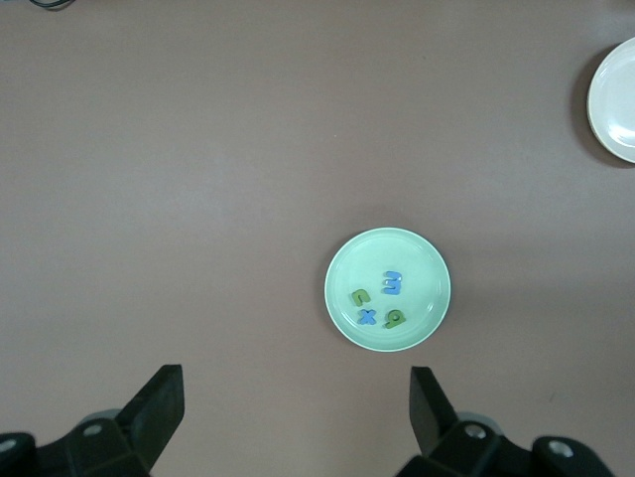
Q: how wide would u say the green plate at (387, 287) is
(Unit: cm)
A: 19.9 cm
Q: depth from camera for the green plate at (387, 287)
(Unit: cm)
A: 63.2 cm
